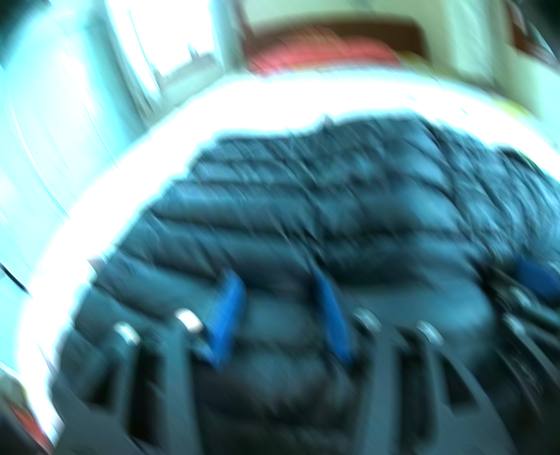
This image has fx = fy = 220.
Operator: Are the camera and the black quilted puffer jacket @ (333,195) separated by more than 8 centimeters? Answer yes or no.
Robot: yes
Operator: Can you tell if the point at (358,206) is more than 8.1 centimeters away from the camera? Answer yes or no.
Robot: yes
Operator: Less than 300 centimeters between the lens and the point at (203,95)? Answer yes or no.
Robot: yes
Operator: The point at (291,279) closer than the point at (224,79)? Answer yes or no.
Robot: yes
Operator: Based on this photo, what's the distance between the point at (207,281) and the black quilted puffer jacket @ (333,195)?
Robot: 9.6 centimeters
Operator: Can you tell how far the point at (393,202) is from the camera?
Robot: 11.9 centimeters
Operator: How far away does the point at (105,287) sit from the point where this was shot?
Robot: 12.0 centimeters
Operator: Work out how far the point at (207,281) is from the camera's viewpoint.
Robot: 12.1 centimeters
